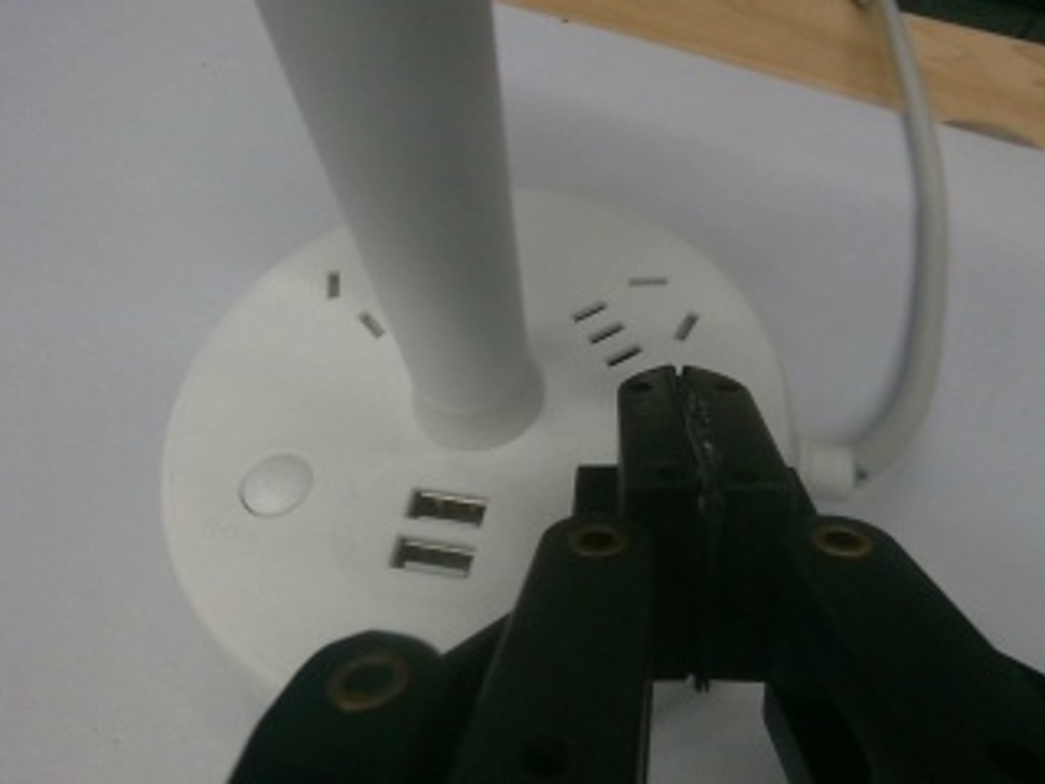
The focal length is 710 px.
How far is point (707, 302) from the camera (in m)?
0.146
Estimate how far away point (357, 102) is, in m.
0.072
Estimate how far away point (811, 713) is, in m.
0.069
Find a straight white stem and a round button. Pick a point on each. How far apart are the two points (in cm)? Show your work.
Straight white stem: at (406, 197), depth ≈ 8.2 cm
Round button: at (275, 485), depth ≈ 12.3 cm
Gap in the image plane ≈ 5.2 cm
Depth gap = 12.3 − 8.2 = 4.1 cm
Straight-line distance = √(gap in the image plane² + depth gap²) = √(5.2² + 4.1²) = 6.6 cm
